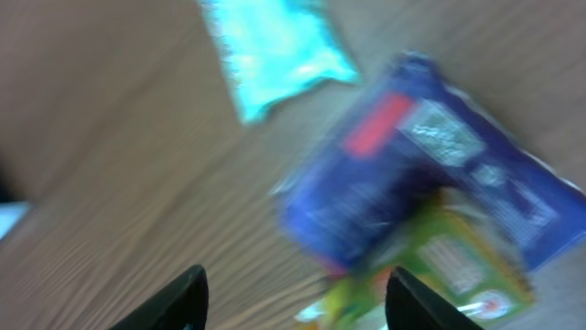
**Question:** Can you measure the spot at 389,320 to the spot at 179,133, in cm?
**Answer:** 22 cm

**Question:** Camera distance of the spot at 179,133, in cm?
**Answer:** 27 cm

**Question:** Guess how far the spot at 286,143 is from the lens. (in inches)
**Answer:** 10 in

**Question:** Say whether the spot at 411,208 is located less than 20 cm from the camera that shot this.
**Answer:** yep

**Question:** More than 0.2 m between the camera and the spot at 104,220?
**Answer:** yep

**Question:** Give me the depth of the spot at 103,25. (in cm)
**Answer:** 27 cm

